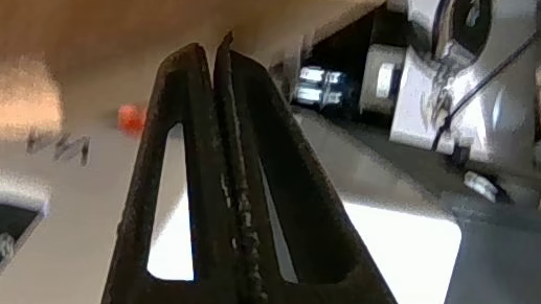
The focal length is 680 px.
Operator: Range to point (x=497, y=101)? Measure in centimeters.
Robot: Around 55.0 cm
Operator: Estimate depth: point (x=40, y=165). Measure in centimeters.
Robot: Around 27.8 cm
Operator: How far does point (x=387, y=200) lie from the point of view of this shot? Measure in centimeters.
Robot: Around 27.8 cm
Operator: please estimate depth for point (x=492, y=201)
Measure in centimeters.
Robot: Around 28.2 cm
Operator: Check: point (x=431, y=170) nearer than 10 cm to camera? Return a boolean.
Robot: False
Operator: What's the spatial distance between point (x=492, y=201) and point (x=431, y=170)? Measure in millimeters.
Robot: Around 26 mm
